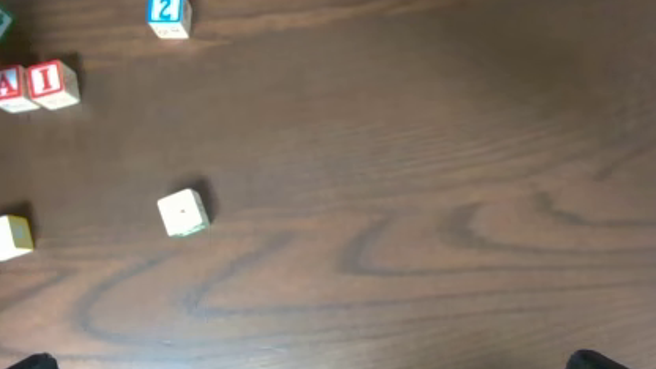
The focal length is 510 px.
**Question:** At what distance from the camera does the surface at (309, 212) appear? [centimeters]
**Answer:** about 43.9 cm

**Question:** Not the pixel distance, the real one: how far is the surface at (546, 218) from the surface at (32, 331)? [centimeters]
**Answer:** about 44.9 cm

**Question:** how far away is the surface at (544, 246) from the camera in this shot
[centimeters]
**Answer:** about 43.3 cm

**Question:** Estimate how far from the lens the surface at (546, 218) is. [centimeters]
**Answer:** about 43.6 cm

